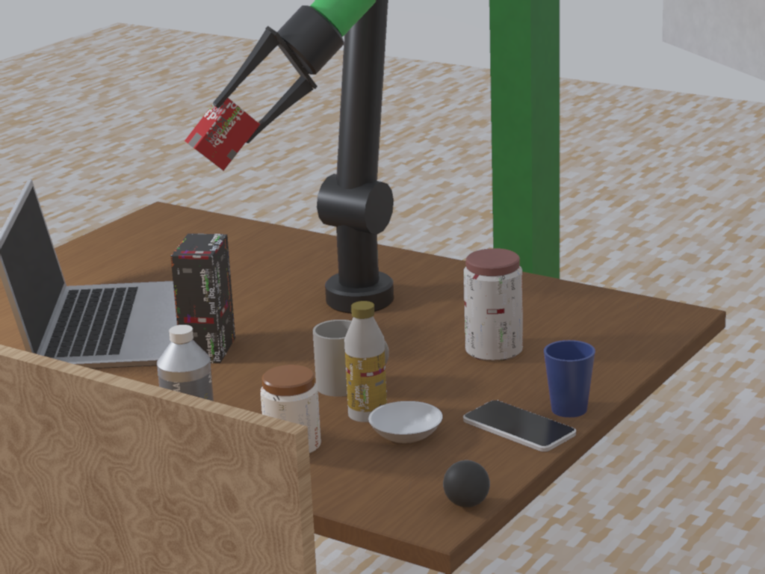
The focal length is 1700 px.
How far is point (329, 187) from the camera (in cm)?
259.8
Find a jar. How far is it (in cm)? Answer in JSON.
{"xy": [293, 398], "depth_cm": 216.1}
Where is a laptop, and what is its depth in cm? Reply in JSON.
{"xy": [78, 310], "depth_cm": 265.5}
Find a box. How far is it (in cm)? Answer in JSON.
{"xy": [222, 133], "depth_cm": 229.9}
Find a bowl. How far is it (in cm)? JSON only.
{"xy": [405, 421], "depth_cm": 226.9}
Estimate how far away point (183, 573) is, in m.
1.786
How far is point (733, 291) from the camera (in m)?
4.915
